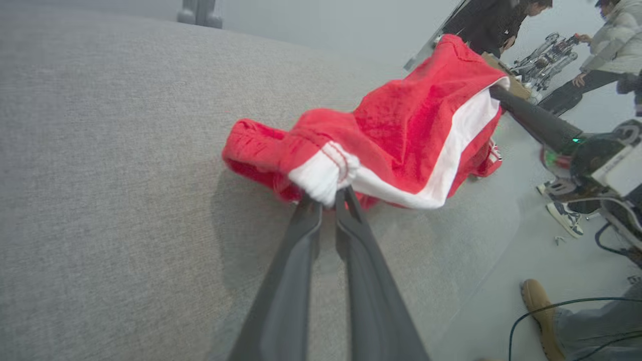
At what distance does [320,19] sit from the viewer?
74.3cm

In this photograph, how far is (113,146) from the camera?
178mm

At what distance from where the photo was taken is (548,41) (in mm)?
2699

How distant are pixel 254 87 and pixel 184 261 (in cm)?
20.5

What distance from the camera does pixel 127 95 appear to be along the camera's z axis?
208mm

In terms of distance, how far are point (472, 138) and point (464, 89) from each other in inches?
1.85

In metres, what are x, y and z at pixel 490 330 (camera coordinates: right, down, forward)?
(0.476, 0.465, 0.666)

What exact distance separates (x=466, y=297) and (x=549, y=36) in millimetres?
3836

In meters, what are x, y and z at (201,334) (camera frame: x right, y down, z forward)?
(-0.077, 0.105, 0.146)

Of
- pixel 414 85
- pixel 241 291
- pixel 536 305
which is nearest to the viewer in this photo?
pixel 241 291

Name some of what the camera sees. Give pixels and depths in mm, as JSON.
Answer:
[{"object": "shoe", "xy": [535, 294], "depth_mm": 799}, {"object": "garment", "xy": [400, 130], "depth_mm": 211}]

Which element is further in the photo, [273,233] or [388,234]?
[388,234]

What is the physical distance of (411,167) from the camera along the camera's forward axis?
0.646 feet

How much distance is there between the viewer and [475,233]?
36.0 centimetres

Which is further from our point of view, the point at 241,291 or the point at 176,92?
the point at 176,92

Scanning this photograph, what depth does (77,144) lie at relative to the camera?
0.168 meters

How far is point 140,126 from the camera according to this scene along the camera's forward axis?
0.646ft

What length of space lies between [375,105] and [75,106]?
0.254m
